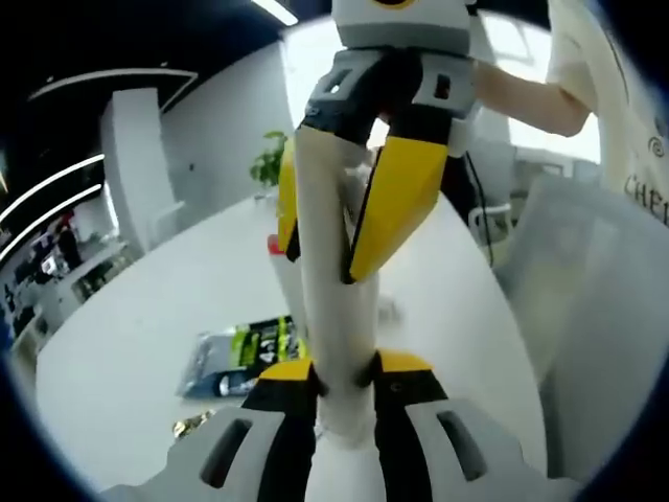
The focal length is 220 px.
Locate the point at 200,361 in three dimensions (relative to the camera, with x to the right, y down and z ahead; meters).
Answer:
(-0.172, 0.136, 0.211)

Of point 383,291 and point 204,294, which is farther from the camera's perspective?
point 204,294

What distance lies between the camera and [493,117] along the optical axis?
165.8cm

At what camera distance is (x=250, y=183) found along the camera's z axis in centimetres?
262.9

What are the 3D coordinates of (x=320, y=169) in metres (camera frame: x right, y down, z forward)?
(-0.006, -0.027, 0.070)

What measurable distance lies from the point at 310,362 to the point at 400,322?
0.165 metres

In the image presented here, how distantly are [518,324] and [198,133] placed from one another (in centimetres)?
362.8

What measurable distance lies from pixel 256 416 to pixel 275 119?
2.795m

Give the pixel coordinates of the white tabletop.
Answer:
(136, 324)

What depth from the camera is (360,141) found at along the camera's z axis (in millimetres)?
88

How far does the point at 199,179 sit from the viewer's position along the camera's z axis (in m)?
2.720

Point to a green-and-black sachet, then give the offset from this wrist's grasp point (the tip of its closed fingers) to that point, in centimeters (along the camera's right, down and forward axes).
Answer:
(243, 354), offset (-10.8, 6.8, 9.6)

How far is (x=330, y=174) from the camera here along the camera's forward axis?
0.071 m

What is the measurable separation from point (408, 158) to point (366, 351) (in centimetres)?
8.0

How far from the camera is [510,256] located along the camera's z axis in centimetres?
24.6

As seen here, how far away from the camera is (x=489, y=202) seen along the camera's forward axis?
127.0 cm

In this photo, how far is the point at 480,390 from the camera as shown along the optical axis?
136 mm

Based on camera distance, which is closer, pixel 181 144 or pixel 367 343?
pixel 367 343

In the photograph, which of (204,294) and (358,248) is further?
(204,294)
